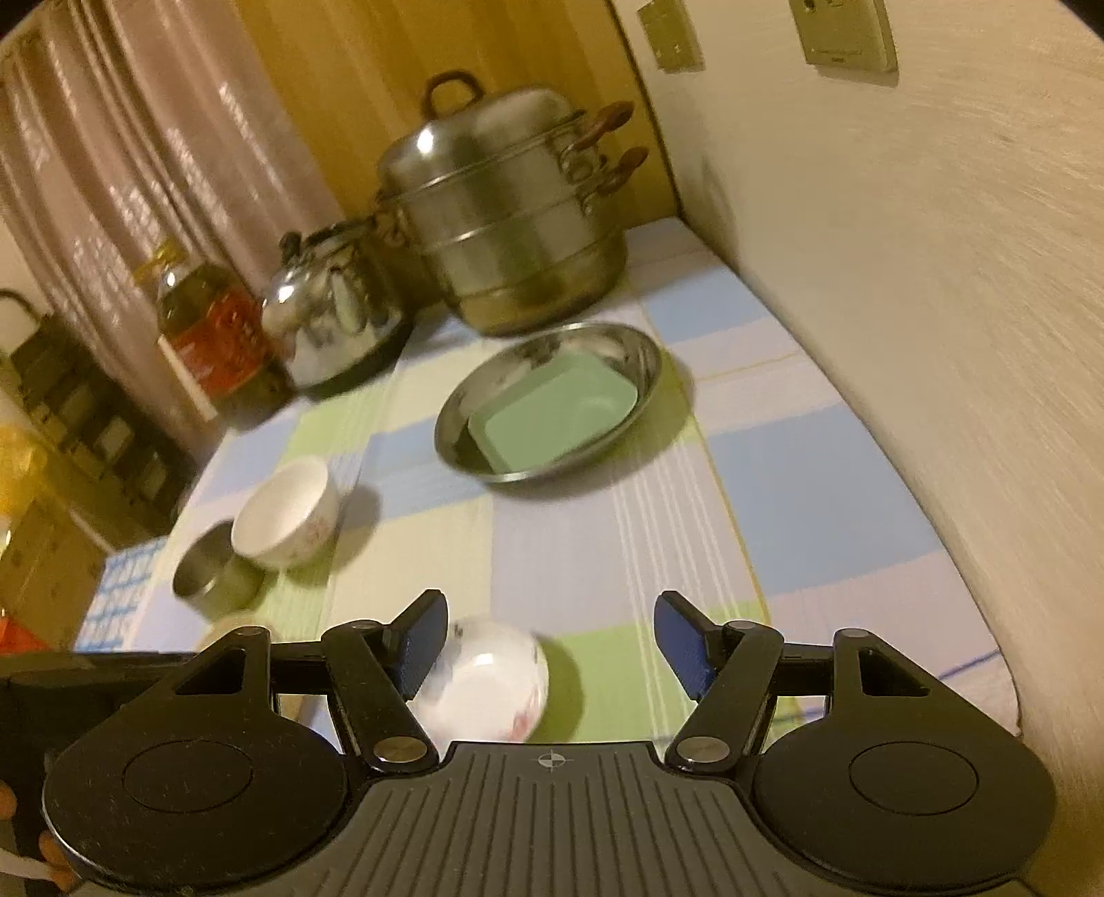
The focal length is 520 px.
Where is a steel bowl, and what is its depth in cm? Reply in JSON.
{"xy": [622, 347], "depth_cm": 45.2}
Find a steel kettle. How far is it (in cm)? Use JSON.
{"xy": [335, 319], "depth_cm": 64.8}
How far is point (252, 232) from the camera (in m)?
1.40
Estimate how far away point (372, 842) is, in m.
0.04
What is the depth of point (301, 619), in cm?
40.7
